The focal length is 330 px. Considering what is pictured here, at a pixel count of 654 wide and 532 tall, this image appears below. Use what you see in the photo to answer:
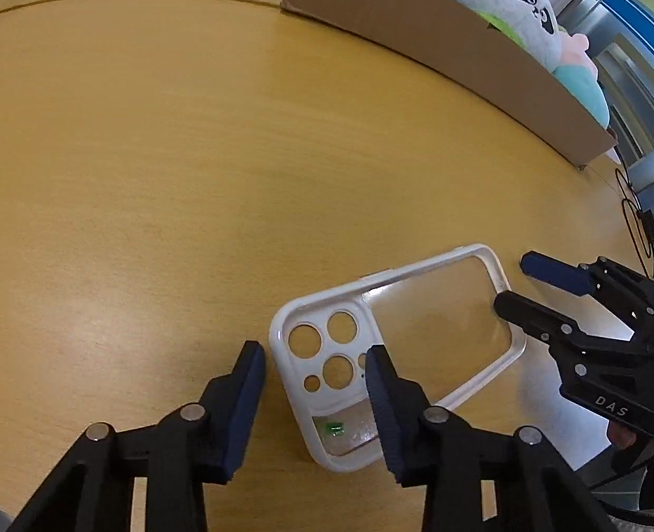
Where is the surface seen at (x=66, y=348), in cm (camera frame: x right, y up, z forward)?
(-10.2, -3.3, 9.3)

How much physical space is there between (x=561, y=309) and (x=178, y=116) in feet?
0.992

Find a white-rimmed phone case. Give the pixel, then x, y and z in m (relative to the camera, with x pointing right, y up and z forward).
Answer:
(440, 322), at (0.059, -0.030, 0.160)

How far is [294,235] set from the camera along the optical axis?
147 mm

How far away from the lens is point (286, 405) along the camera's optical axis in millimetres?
122

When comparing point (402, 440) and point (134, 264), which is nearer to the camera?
point (402, 440)

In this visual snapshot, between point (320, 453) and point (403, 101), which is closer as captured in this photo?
point (320, 453)

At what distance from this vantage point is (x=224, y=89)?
0.528 ft

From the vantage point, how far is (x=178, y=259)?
0.124 m

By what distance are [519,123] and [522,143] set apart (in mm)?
52

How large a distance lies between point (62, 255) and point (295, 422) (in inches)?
4.79

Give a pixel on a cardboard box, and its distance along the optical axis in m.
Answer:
[417,21], 0.214 m

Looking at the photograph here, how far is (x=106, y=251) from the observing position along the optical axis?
111 millimetres

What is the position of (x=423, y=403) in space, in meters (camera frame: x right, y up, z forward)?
(0.027, -0.038, 0.082)

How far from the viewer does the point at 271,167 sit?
155 millimetres

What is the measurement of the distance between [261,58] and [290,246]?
13.8cm

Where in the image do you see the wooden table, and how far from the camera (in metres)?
[154, 164], 0.132 metres

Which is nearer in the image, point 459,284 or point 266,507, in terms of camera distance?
point 266,507

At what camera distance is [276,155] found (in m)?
0.158

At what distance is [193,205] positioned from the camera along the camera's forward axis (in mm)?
134
